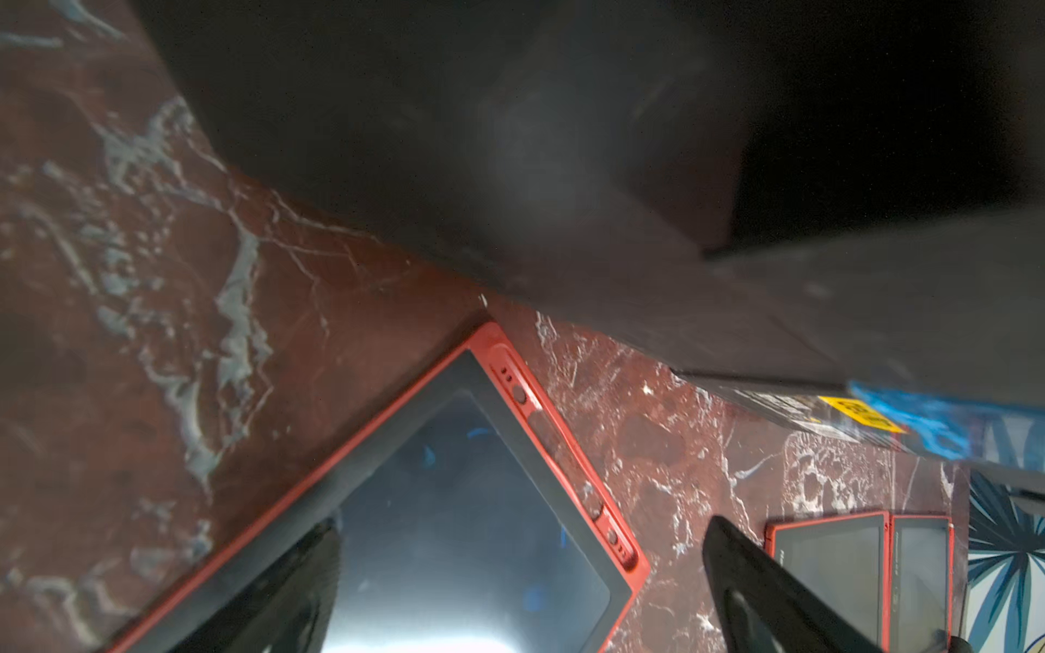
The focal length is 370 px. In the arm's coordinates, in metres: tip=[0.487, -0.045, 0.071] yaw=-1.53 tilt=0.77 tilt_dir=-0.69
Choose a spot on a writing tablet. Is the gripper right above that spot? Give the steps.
Writing tablet: at (452, 537)
Where the gripper would land: (454, 483)
Error right in the image ≈ 0.000 m
Error up in the image ≈ -0.019 m
Image right, in the arm's axes = (cos(yaw), sin(yaw)) = (cos(-1.53), sin(-1.53)) = (0.041, -0.999)
Image up, in the arm's axes = (-sin(yaw), cos(yaw)) = (0.999, 0.041)
Move = error right × image right + error up × image up = 0.000 × (0.041, -0.999) + (-0.019) × (0.999, 0.041) = (-0.019, -0.001) m
New position = tip + move = (0.487, -0.045) + (-0.019, -0.001) = (0.468, -0.046) m
Length of the move = √((-0.019)² + (-0.001)²) = 0.019 m
Lined up (within 0.02 m)? 0.019 < 0.02, so yes
